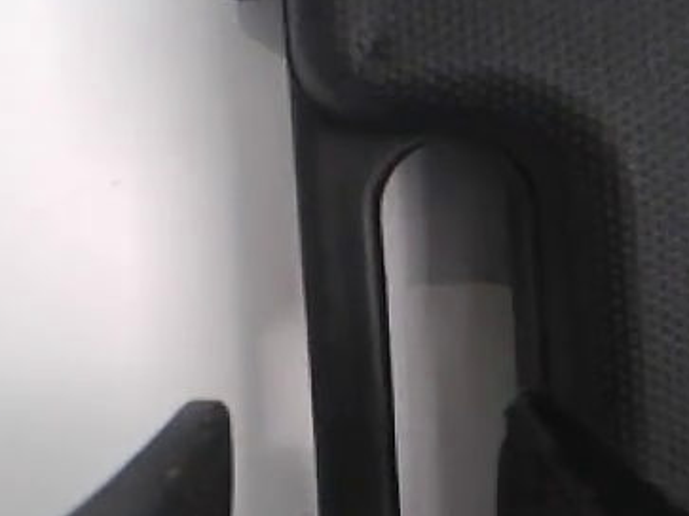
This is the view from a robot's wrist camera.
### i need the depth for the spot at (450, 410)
Its depth is about 18.9 centimeters.

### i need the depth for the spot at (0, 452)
Its depth is about 18.8 centimeters.

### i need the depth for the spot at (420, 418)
Its depth is about 18.9 centimeters.

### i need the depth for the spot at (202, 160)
Its depth is about 18.5 centimeters.

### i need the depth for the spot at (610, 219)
Its depth is about 13.6 centimeters.

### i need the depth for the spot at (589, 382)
Its depth is about 14.1 centimeters.

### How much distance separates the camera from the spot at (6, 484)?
Maybe 18.8 centimeters.

